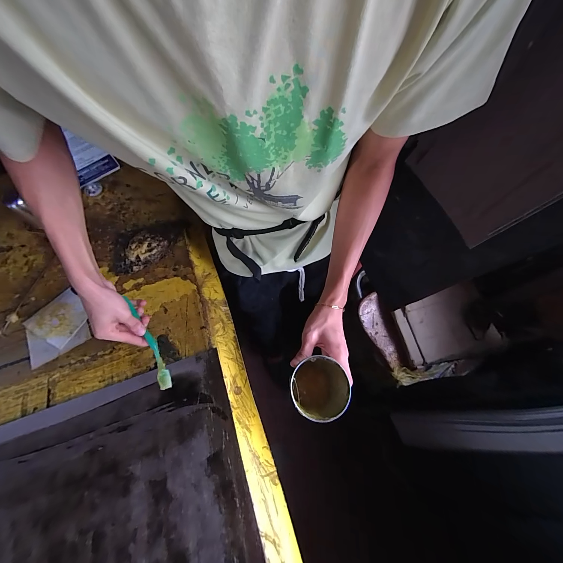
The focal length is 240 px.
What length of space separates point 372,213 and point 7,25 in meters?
0.37

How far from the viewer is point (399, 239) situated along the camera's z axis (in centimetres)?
52.3

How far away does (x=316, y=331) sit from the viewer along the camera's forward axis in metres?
0.35

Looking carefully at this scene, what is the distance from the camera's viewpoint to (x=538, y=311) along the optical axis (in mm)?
712

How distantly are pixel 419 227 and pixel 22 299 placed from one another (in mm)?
886

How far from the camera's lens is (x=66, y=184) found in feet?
1.10

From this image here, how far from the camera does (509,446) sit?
1.934 ft

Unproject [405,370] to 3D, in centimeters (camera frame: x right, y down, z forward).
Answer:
(39.7, 28.5, 76.1)

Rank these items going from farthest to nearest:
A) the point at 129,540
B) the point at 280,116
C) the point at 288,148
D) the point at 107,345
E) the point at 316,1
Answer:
the point at 107,345
the point at 129,540
the point at 288,148
the point at 280,116
the point at 316,1

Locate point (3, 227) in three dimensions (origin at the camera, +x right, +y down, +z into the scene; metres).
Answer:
(-0.747, -0.146, 0.640)

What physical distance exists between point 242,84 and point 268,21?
35 millimetres

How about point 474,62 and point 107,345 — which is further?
point 107,345

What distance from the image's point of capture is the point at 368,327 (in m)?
0.81

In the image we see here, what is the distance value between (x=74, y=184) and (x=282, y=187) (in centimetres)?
31.3

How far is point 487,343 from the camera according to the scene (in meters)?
0.75

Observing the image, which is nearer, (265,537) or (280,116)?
(280,116)

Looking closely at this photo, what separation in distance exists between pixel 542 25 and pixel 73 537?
869 mm

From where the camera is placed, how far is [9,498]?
0.39 m

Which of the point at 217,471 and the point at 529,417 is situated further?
the point at 529,417

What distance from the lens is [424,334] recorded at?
768 millimetres

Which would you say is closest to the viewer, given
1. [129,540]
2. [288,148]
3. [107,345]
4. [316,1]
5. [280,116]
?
[316,1]

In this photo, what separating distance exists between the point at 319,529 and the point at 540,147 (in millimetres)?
1069

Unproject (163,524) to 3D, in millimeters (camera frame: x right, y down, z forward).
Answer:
(-182, 376, 368)
